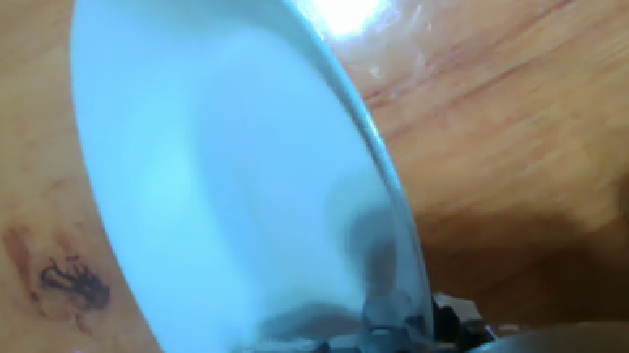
pixel column 164, row 195 z-depth: 9.8 in.
distant one of pixel column 526, row 148, pixel column 180, row 314: Pixel column 526, row 148.
camera depth of pixel column 506, row 148: 13.0 in.
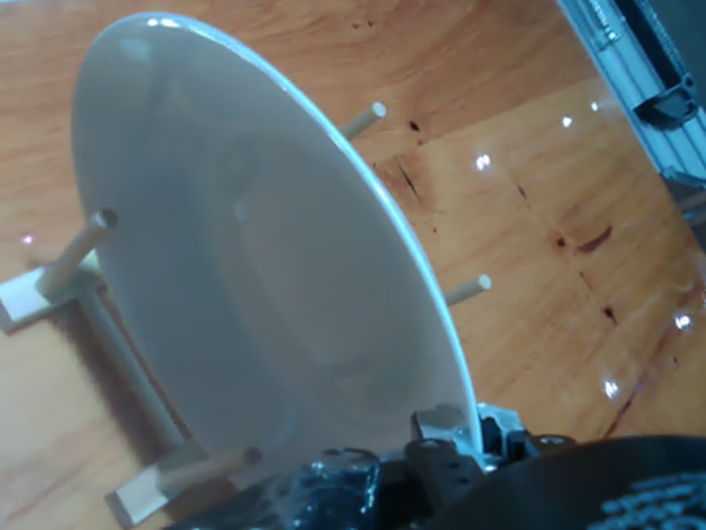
pixel column 638, row 288 z-depth: 26.9 in.
distant one of pixel column 58, row 151, pixel column 598, row 228: Pixel column 598, row 228.
camera depth of pixel column 531, row 287: 23.5 in.
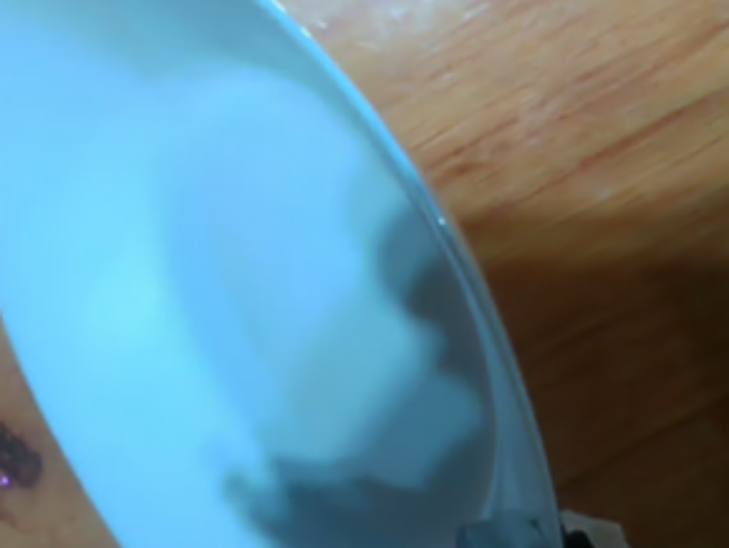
pixel column 414, row 51 z-depth: 12.5 in.
camera depth of pixel column 541, row 87: 12.5 in.
